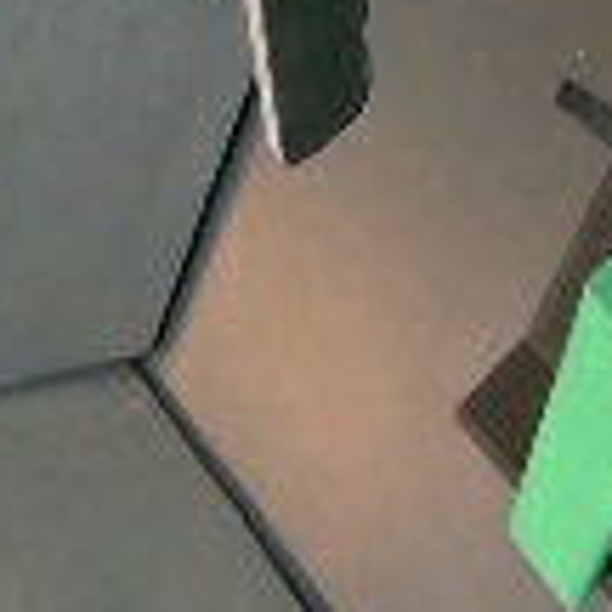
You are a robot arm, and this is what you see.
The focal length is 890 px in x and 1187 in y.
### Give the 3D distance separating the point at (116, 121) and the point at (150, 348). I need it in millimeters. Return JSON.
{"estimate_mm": 91}

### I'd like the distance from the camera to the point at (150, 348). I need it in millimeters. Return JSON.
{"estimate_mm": 492}

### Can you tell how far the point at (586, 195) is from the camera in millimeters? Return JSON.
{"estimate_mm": 348}

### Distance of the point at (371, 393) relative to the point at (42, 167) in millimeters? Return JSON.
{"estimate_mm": 184}

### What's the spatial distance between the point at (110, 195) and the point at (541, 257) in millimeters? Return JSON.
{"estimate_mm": 221}

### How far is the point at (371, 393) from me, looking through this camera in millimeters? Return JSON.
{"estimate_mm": 412}

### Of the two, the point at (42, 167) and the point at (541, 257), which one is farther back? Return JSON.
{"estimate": "point at (42, 167)"}

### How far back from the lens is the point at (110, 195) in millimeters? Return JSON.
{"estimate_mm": 468}

